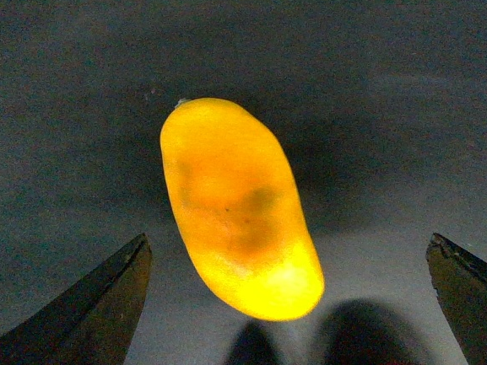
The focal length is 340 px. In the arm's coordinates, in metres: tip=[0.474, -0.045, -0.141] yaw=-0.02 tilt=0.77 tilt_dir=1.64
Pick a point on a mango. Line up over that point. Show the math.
Mango: pixel (236, 204)
Where the gripper would land: (279, 244)
Offset right in the image ≈ -0.019 m
Offset up in the image ≈ 0.018 m
Image right, in the arm's axes = (cos(yaw), sin(yaw)) = (cos(-0.02), sin(-0.02)) = (1.000, -0.020)
Image up, in the arm's axes = (-sin(yaw), cos(yaw)) = (0.020, 1.000)
Move = offset right * image right + offset up * image up = -0.019 * (1.000, -0.020) + 0.018 * (0.020, 1.000) = (-0.019, 0.018) m
Goal = tip + move = (0.474, -0.045) + (-0.019, 0.018) = (0.455, -0.027) m
Length of the move = sqrt((-0.019)^2 + 0.018^2) = 0.026 m
Already lined up (within 0.02 m)? 0.026 >= 0.02, so no
